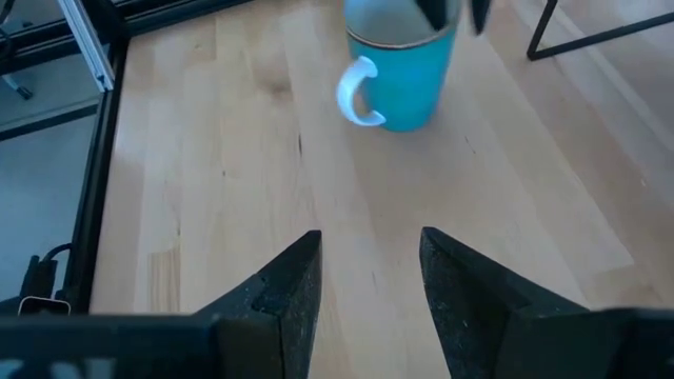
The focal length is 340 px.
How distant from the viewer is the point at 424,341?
0.851 feet

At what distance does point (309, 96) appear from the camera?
39.8cm

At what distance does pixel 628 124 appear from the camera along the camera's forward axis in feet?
1.025

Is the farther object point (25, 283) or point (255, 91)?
point (255, 91)

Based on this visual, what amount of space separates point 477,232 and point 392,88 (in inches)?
5.60

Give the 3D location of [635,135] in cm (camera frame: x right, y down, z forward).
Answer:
(27.2, -4.8, 30.6)

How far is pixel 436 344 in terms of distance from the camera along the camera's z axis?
0.257 meters

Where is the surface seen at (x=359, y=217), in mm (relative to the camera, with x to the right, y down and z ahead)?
(22, 27, 316)

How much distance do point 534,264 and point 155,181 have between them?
38.3cm

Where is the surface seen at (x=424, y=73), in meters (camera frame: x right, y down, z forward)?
(0.072, -0.093, 0.275)

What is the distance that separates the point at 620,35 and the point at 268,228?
42.2 cm

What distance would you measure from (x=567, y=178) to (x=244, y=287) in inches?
12.70

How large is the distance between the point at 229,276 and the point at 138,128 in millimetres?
241

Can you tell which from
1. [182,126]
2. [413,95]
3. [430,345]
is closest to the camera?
[430,345]

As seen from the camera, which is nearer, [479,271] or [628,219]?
[479,271]

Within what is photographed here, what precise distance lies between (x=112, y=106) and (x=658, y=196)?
1.968 feet

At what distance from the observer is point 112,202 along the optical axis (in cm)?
37.7

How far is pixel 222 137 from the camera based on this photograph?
0.391 m

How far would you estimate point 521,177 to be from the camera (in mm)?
307

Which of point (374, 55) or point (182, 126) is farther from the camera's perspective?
point (182, 126)

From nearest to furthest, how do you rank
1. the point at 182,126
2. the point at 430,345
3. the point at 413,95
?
the point at 430,345, the point at 413,95, the point at 182,126

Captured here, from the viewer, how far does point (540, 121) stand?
32.9 centimetres

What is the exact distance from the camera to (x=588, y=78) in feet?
1.123
